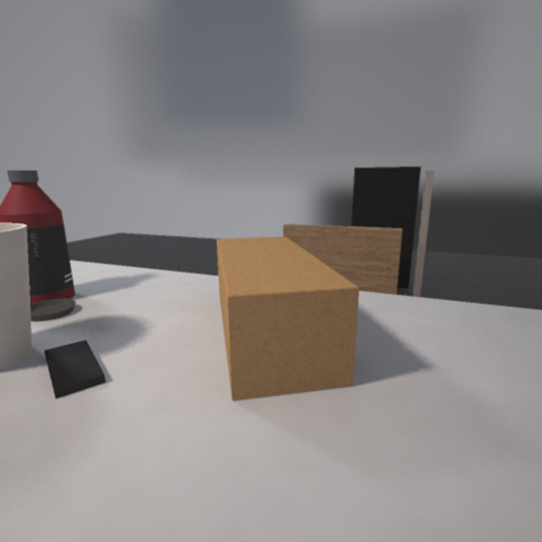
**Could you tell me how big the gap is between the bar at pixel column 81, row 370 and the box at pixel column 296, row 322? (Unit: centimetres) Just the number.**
9.3

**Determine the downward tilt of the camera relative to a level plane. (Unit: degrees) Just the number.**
15

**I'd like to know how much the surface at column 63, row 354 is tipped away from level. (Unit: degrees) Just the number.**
0

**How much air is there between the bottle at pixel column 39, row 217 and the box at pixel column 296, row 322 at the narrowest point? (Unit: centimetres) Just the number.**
19.4

